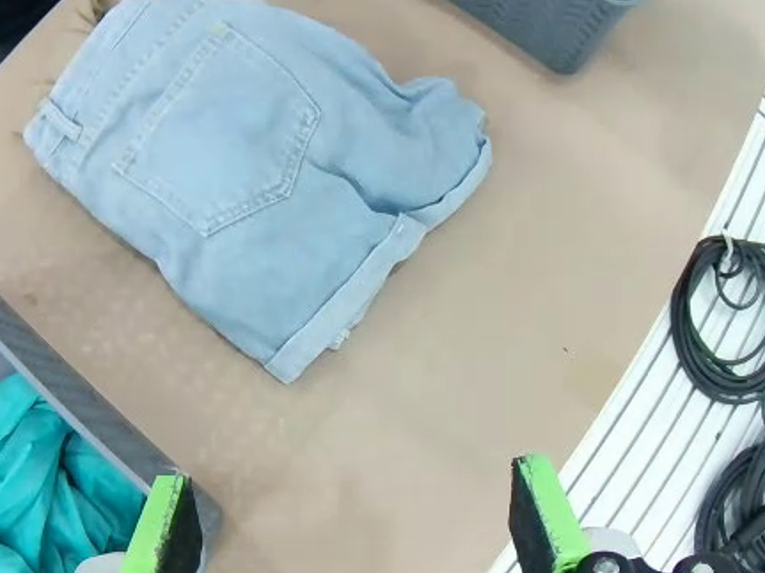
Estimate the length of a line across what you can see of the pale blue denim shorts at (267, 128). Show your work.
Physical span ≈ 20.7 cm
Endpoints: (154, 260), (345, 38)
Span in the image = √((345 − 154)² + (260 − 38)²) = 293 px
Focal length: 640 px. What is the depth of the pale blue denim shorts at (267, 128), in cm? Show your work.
Distance = focal length × physical span / span in the image = 640 × 20.7 / 293 = 45.2 cm
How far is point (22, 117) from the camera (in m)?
0.507
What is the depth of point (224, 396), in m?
0.461
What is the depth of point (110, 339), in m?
0.469
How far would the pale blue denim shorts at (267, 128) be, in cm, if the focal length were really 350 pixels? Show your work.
Distance = focal length × physical span / span in the image = 350 × 20.7 / 293 = 24.7 cm
